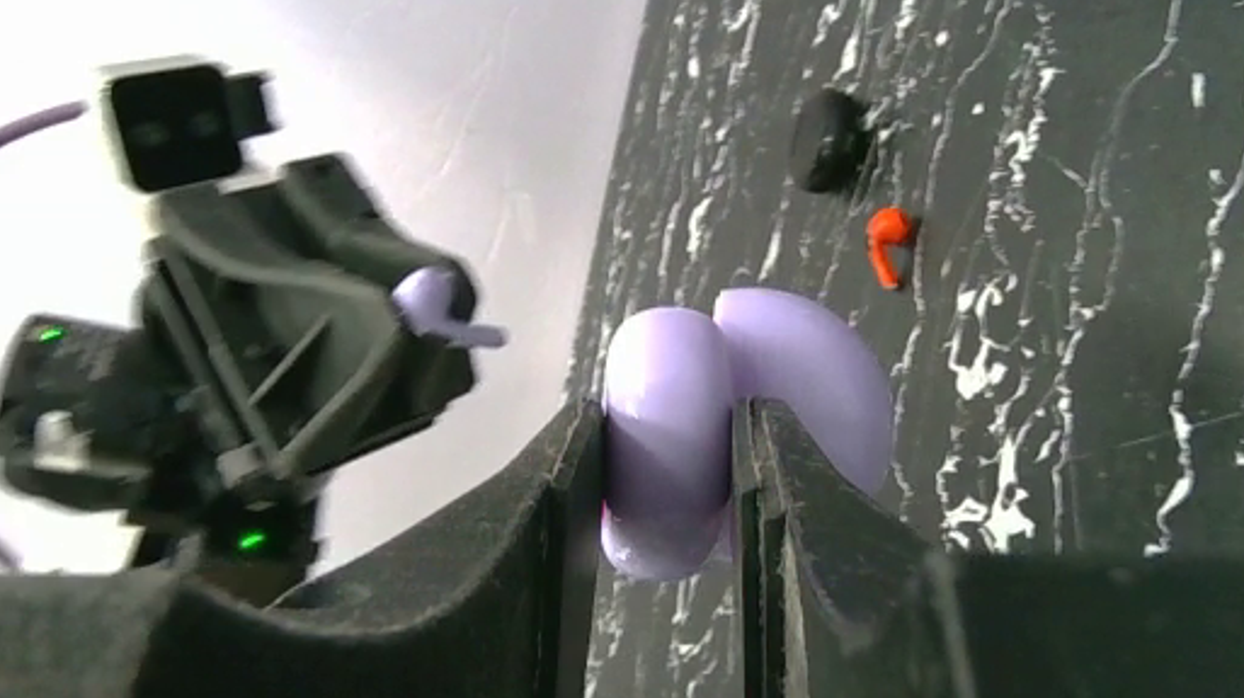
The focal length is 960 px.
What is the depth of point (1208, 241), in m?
0.250
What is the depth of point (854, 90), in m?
0.452
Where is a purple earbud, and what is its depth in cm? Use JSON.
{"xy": [423, 296], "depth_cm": 24.6}
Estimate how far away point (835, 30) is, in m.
0.485
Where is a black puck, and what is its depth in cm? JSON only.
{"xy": [828, 132], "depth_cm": 42.9}
